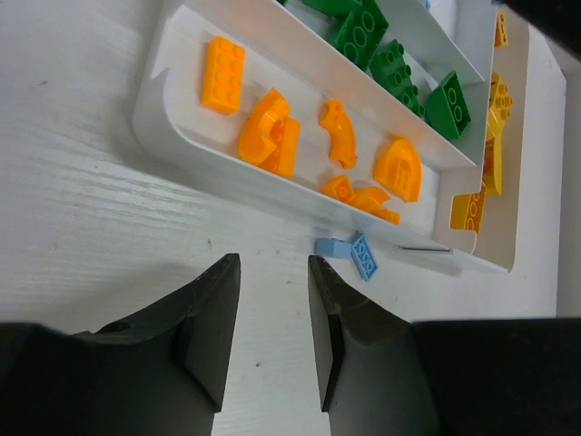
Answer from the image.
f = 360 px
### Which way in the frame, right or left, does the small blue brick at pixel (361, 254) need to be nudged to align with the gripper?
Left.

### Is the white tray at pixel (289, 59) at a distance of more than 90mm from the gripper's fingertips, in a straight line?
Yes.

